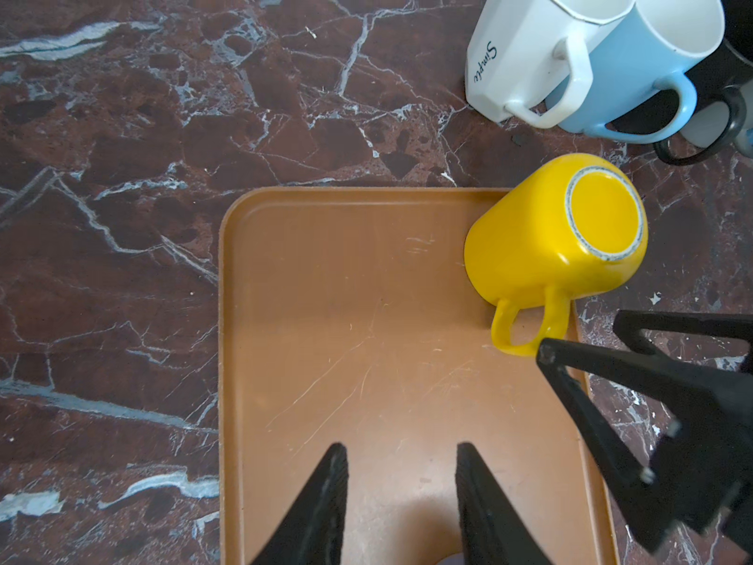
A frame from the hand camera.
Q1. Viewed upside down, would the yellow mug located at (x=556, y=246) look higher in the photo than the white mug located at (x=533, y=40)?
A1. yes

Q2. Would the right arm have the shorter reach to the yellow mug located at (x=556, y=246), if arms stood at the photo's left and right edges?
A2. yes

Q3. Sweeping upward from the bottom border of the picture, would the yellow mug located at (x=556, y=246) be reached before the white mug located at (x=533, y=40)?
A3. yes

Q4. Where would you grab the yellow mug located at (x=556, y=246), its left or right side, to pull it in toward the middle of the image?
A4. left

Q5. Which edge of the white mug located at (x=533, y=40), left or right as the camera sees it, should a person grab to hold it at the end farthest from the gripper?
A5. right

